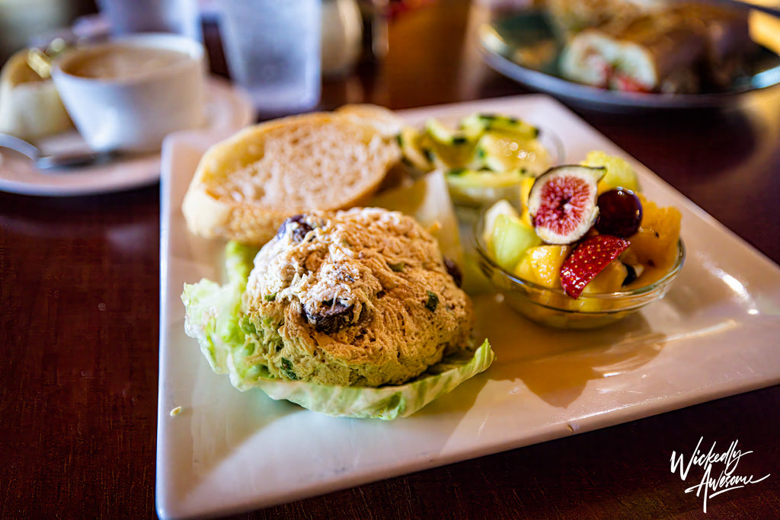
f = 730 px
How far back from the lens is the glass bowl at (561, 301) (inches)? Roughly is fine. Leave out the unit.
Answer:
12
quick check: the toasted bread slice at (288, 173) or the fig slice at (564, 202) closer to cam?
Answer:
fig slice
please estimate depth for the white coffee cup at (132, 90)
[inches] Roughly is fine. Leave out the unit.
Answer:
17
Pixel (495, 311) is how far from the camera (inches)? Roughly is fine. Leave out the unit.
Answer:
14
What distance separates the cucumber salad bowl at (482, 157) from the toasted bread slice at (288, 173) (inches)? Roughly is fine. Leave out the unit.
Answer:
4
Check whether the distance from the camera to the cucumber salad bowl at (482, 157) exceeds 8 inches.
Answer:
yes
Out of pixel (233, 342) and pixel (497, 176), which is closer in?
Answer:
pixel (233, 342)
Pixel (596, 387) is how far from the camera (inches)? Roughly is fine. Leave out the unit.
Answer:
11
